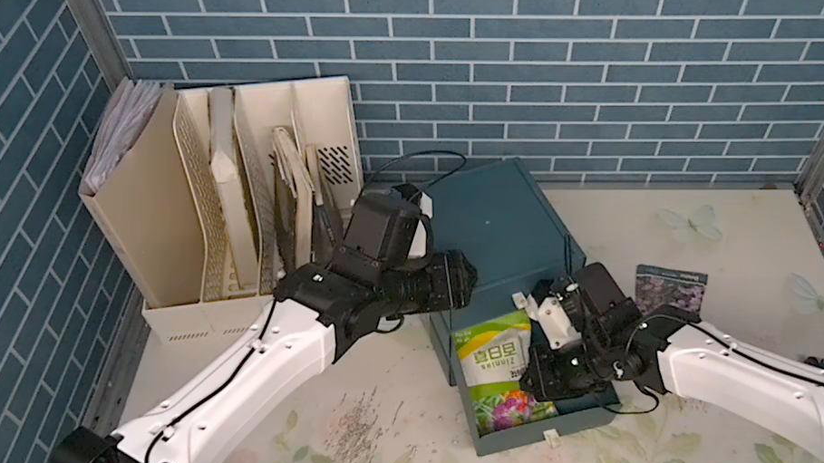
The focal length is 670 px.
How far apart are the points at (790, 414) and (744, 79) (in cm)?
73.7
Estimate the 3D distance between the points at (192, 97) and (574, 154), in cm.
65.1
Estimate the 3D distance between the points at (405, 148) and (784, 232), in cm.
69.3
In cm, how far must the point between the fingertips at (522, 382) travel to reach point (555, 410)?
5.9
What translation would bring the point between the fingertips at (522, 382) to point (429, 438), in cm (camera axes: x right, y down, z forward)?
-12.7, 8.5, 4.0
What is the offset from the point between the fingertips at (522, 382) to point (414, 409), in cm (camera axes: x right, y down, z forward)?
-14.9, 5.2, 6.8
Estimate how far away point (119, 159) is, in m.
0.832
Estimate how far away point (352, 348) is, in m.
0.615
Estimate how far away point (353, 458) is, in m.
0.910
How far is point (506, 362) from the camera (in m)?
0.901
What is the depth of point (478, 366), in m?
0.896
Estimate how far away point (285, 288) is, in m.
0.585
